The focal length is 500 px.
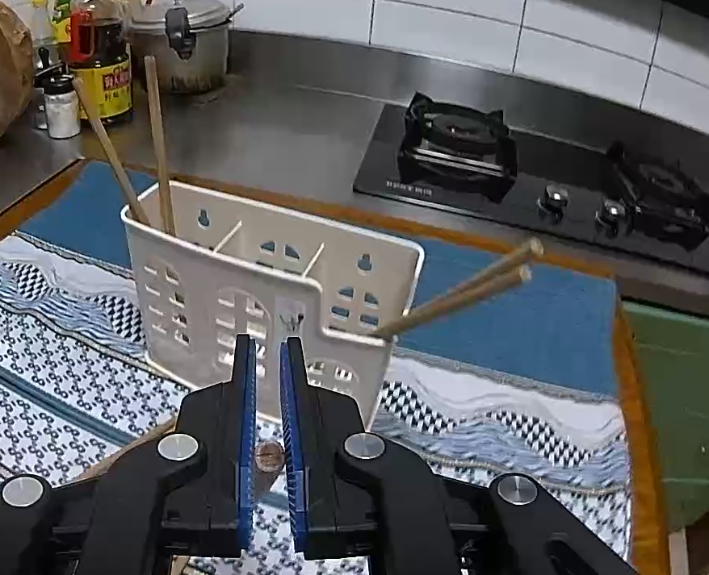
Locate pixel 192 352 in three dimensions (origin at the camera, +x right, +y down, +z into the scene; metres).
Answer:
(-0.116, 0.050, 0.349)

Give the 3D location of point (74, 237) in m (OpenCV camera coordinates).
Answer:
(-0.312, -0.051, 0.494)

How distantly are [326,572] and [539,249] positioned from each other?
0.755 ft

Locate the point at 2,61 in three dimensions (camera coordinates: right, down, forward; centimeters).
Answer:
(-53.4, -34.3, 56.5)

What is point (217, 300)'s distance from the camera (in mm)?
304

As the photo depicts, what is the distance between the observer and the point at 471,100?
1.015 m

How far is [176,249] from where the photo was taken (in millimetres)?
290

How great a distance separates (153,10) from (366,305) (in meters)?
0.887

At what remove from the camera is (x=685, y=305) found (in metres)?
0.643

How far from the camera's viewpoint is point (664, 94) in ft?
3.030

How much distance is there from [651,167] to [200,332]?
917 mm

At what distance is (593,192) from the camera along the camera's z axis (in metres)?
0.830

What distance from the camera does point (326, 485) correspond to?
0.079 metres

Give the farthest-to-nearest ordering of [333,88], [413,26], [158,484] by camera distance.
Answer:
[333,88], [413,26], [158,484]

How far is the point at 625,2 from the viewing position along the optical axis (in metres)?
0.826

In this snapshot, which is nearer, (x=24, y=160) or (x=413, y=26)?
(x=24, y=160)

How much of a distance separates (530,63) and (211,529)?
1111mm

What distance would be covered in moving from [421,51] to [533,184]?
1.347 feet

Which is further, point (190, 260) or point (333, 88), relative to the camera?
point (333, 88)

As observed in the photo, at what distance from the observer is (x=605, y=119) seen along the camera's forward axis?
0.973m

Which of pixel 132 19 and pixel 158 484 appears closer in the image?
pixel 158 484

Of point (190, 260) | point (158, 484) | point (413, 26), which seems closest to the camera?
point (158, 484)

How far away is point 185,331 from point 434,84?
2.863 ft
